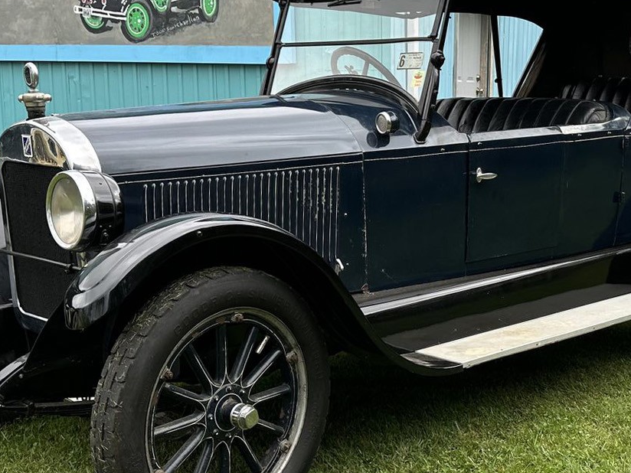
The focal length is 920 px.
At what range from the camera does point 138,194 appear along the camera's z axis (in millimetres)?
3072

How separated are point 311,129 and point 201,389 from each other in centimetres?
108

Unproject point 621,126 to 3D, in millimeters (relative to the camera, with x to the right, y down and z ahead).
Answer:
(1455, -522, 4316)

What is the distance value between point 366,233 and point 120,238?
3.49 ft

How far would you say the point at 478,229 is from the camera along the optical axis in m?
3.84

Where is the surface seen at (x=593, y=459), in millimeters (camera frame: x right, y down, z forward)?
(1043, 839, 3421)

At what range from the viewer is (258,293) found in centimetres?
289

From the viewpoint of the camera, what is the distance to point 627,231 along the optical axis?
4.49 meters

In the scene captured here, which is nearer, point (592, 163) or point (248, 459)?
point (248, 459)

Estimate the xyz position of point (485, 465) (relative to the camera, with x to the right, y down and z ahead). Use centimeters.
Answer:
(63, 85, 339)

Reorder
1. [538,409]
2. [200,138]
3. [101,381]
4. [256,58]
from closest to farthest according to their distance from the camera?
[101,381] → [200,138] → [538,409] → [256,58]

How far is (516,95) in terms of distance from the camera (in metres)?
5.52

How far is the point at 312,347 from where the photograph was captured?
3058 millimetres

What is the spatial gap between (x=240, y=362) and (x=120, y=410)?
467mm

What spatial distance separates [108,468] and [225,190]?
1.06 m

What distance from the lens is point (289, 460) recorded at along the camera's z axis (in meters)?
3.06

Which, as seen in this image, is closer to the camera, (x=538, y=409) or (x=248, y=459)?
(x=248, y=459)

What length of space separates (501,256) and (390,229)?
2.12ft

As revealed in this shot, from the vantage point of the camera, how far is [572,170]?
4.13 meters

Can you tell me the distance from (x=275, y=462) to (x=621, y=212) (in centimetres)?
230

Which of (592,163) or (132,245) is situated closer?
(132,245)

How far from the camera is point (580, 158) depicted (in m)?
4.16

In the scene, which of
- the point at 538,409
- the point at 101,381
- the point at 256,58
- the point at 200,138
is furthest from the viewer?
the point at 256,58
